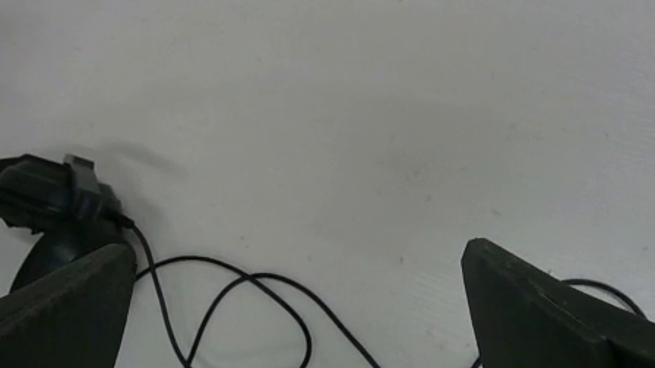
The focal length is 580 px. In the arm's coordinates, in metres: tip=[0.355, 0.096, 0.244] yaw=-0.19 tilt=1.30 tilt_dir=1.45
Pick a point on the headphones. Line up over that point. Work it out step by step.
Headphones: pixel (8, 205)
Going straight down, the gripper lands at: (399, 359)
Offset right in the image ≈ -0.239 m
Offset up in the image ≈ 0.096 m
Image right, in the arm's axes = (cos(yaw), sin(yaw)) = (cos(-0.19), sin(-0.19)) = (0.982, -0.189)
Image up, in the arm's axes = (-sin(yaw), cos(yaw)) = (0.189, 0.982)
Move = offset right * image right + offset up * image up = -0.239 * (0.982, -0.189) + 0.096 * (0.189, 0.982) = (-0.217, 0.139) m
New position = tip + move = (0.355, 0.096) + (-0.217, 0.139) = (0.138, 0.235) m
Distance to move = sqrt((-0.217)^2 + 0.139^2) = 0.258 m
Lined up to begin with (within 0.02 m)? 0.258 >= 0.02, so no
